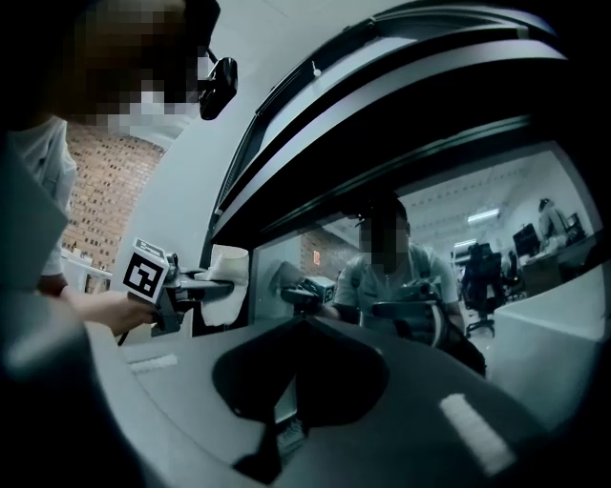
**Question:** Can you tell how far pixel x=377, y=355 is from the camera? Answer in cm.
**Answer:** 4.8 cm

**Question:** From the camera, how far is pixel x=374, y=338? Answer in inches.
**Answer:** 2.4 in

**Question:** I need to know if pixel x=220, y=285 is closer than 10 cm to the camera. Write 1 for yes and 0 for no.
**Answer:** 0

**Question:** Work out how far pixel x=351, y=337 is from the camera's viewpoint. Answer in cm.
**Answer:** 6.2 cm

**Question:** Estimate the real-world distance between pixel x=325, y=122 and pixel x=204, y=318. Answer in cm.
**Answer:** 35.3 cm

